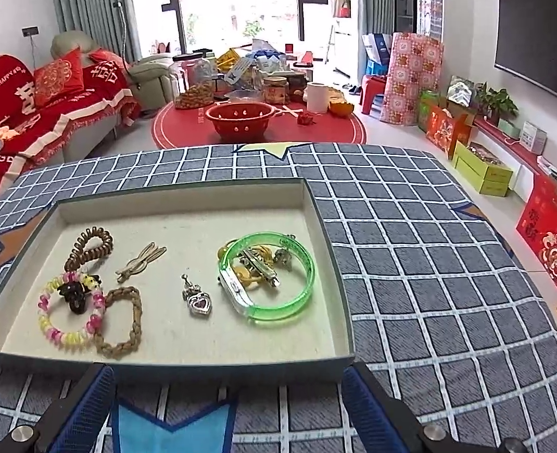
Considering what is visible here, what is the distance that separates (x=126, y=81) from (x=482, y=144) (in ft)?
8.185

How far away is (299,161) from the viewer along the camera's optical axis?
1.488ft

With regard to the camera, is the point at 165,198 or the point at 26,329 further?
the point at 165,198

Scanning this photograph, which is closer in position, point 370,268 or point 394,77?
point 370,268

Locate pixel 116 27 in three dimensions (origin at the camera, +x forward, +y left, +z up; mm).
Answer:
(2502, 1491, 2116)

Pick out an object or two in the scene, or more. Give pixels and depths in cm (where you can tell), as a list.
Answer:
- brown braided band [124,325]
- pink-yellow bead bracelet [70,314]
- shallow box tray [163,366]: 16.1 cm
- silver heart pendant [198,297]: 23.9 cm
- gold hairpin [142,259]: 27.3 cm
- green bangle [267,278]

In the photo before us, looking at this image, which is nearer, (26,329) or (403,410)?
(403,410)

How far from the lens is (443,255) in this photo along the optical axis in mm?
302

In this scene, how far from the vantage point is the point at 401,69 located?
7.080 ft

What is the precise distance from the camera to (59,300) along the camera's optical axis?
0.768 ft

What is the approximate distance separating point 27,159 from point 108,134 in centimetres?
119.5

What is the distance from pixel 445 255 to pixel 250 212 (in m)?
0.212

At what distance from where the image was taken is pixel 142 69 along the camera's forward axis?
2.107 m

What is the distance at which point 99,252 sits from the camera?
0.267m

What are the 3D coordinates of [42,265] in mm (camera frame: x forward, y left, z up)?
(273, 249, -33)

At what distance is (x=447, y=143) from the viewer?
6.411 ft

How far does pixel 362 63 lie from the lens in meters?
3.000

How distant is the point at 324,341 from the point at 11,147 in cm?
141.1
